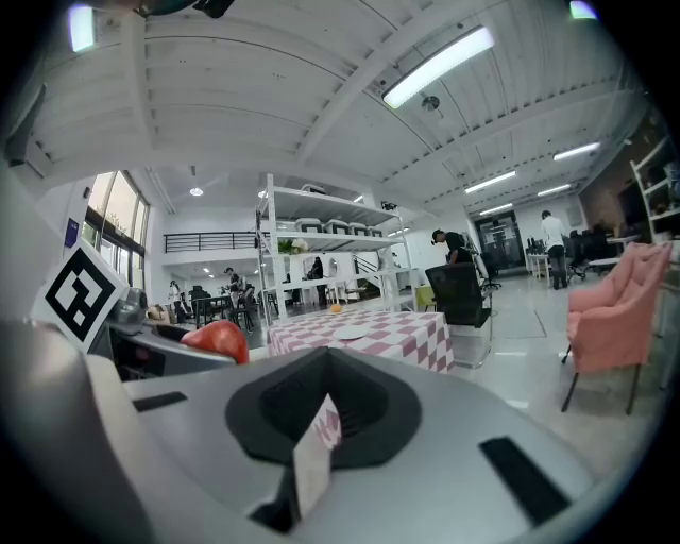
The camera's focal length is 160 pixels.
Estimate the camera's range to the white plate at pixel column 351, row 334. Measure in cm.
63.3 centimetres
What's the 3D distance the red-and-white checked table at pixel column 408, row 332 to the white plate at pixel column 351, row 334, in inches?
8.9 inches
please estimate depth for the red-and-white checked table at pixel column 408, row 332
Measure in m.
0.534 metres
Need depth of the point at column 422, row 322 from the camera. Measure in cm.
60.1 centimetres
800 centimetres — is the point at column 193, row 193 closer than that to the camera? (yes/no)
yes
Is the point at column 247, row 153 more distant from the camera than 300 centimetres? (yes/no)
no
